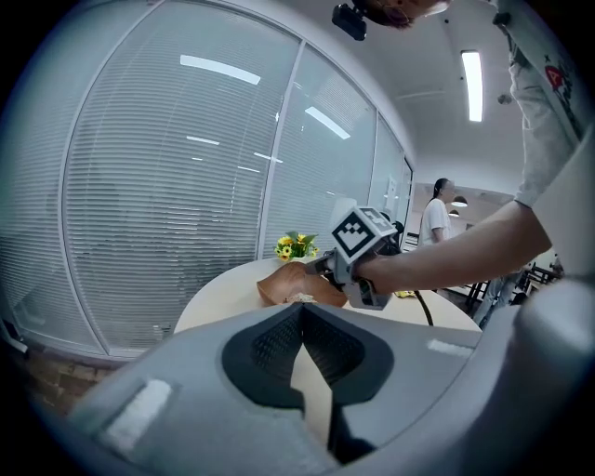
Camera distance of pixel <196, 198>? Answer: About 0.549 m.
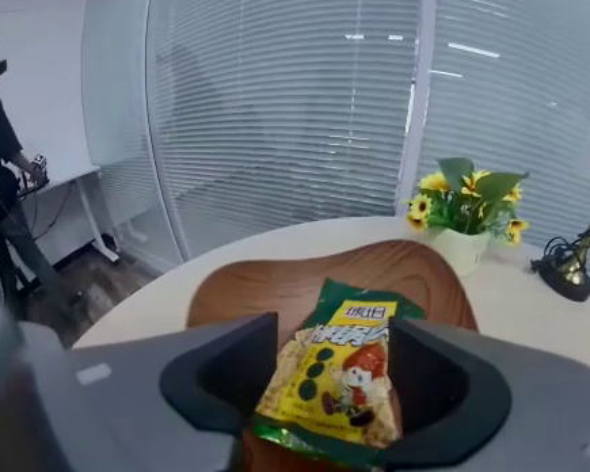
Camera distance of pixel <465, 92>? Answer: About 0.311 m.
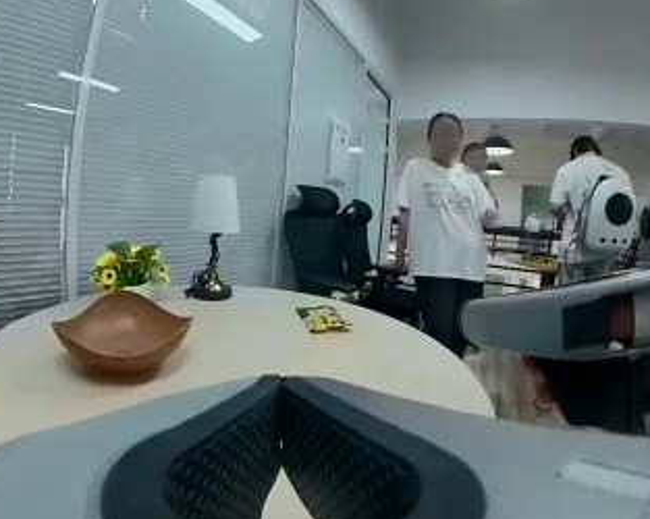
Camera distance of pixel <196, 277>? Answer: About 0.925 m.
